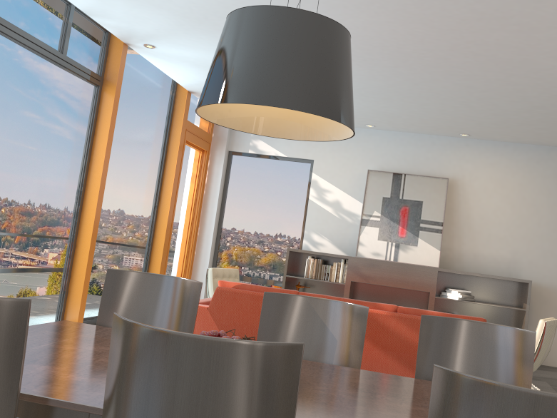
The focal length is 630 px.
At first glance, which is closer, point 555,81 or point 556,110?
point 555,81

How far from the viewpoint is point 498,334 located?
2.71m

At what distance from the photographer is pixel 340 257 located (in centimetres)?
947

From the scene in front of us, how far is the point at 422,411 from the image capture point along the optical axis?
2.04 metres

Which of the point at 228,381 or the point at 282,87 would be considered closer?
the point at 228,381

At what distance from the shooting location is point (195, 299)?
2.93m

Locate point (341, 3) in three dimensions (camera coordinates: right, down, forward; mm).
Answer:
(498, -1635, 4964)

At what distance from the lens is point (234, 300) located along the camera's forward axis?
4930 millimetres

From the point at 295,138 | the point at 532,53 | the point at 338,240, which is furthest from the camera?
the point at 338,240

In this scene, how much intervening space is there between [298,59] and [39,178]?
475 cm

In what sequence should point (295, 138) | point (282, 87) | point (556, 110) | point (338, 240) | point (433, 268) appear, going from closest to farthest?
point (282, 87)
point (295, 138)
point (556, 110)
point (433, 268)
point (338, 240)

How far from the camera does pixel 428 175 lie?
9444 millimetres

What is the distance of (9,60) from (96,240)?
2463mm

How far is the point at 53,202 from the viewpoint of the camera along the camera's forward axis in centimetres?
642

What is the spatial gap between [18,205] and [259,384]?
16.6 feet

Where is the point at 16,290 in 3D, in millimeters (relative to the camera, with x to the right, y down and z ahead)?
(-2429, 754, 6015)

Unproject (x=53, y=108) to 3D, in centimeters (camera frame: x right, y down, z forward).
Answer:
(-217, -98, 620)

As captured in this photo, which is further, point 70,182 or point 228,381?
point 70,182

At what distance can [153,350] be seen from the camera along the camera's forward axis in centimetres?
141

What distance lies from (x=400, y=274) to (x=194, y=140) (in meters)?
3.56

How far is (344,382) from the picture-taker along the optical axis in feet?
7.70

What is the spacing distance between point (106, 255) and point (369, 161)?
419 cm

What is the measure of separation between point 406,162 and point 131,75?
14.0 feet
